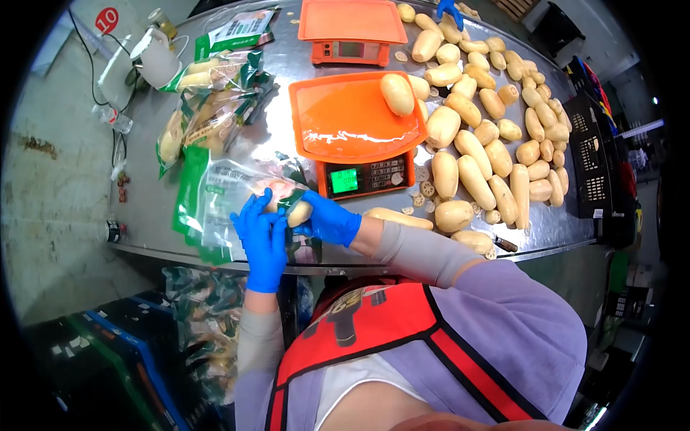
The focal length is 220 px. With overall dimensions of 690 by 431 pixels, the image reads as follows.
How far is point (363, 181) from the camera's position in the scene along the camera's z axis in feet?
1.644

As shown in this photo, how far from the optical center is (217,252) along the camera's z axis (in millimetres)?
485

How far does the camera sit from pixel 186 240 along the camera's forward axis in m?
0.489

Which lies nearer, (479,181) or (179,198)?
(179,198)

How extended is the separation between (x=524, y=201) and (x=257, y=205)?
0.703 m

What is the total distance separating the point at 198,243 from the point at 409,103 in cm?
59.1

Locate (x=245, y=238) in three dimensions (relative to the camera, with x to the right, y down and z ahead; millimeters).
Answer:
(-148, 43, 341)

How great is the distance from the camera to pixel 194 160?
15.63 inches

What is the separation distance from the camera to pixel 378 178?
50.4cm

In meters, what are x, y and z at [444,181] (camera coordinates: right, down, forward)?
(0.262, -0.074, 0.486)

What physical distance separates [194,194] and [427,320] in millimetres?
473

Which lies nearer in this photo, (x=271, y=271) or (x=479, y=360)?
(x=479, y=360)

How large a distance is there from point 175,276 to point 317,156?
0.525m

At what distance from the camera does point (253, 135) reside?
55.4 centimetres

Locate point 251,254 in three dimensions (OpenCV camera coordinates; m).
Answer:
(-0.137, 0.068, 0.336)

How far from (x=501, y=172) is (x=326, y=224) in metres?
0.526

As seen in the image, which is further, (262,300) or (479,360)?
(262,300)

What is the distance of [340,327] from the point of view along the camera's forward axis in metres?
0.255

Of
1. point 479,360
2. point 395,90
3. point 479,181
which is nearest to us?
point 479,360

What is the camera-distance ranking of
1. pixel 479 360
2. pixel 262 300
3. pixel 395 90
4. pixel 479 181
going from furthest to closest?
pixel 479 181
pixel 395 90
pixel 262 300
pixel 479 360

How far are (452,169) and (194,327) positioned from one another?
85.0 centimetres

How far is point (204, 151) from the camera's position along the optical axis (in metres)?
0.399

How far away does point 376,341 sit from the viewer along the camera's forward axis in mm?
212
